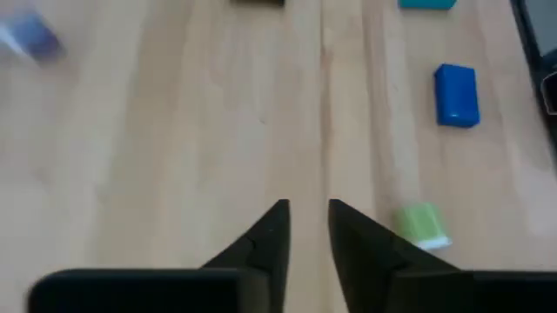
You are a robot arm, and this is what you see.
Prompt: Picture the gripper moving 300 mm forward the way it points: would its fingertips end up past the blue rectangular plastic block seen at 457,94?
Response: yes

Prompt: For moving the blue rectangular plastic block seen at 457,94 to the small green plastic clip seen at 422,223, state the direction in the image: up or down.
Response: down

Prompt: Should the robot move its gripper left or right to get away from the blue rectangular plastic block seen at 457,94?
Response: left

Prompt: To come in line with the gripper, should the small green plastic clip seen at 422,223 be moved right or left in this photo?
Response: left

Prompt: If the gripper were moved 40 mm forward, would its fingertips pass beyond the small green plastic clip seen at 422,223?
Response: no

